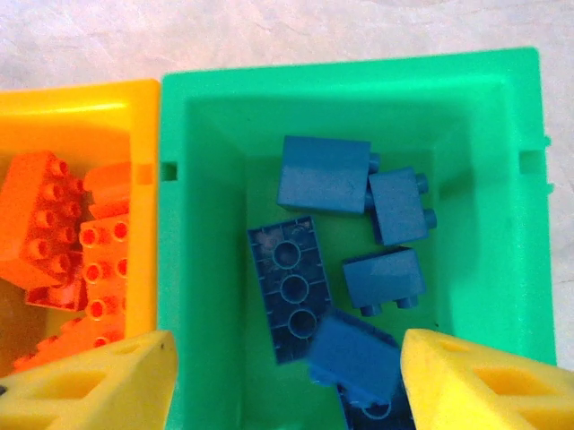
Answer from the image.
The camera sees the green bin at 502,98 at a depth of 10 cm.
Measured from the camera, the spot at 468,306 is 13 cm away.
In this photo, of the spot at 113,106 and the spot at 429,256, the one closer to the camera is the spot at 113,106.
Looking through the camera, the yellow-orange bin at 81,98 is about 13 cm away.
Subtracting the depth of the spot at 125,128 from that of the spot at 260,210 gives 4 cm.
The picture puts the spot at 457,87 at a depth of 11 cm.
